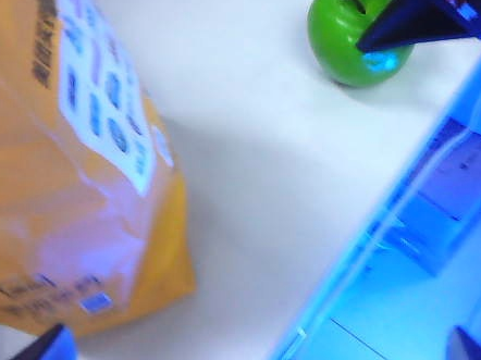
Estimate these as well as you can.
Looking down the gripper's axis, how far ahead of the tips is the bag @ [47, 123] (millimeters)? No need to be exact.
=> Roughly 76 mm.
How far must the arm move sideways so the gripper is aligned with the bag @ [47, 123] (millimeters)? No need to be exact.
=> Probably 74 mm to the left.
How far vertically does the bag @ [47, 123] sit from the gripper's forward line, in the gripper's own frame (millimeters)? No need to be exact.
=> 5 mm up relative to the gripper axis.
